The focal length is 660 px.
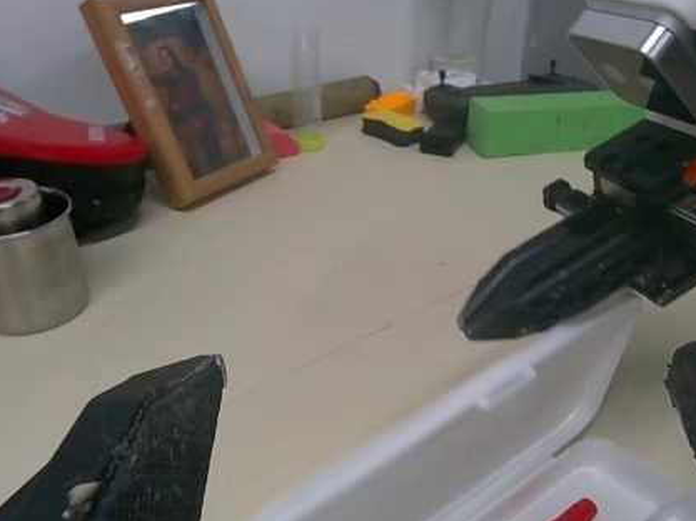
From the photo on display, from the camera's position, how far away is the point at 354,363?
394 millimetres

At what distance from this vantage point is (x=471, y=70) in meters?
0.898

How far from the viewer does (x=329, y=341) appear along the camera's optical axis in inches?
16.46

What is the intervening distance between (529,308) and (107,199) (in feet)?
1.243

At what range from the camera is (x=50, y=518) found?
0.061m

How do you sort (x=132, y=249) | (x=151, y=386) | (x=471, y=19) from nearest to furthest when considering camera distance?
(x=151, y=386)
(x=132, y=249)
(x=471, y=19)

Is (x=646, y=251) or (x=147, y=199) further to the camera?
(x=147, y=199)

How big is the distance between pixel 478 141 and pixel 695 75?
1.736 ft

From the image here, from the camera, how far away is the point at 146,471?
7.1 cm

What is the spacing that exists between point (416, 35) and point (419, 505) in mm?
778

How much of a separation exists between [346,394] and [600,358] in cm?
13.8

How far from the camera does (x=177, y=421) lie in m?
0.081

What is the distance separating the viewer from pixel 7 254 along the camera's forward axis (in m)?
0.404

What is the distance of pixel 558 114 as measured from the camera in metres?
0.713

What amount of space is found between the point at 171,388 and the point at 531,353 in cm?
19.9

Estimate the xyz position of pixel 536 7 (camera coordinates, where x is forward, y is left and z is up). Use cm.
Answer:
(102.6, -28.8, 38.5)

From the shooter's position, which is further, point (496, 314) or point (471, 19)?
point (471, 19)

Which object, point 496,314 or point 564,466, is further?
point 564,466

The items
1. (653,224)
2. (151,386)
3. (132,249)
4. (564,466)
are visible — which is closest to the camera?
(151,386)

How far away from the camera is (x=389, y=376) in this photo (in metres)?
0.379

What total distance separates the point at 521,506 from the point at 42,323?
316mm

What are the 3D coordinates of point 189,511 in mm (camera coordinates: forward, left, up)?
(84, 20, -32)

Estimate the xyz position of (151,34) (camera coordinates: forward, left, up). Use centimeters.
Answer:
(60.1, 16.9, 19.4)
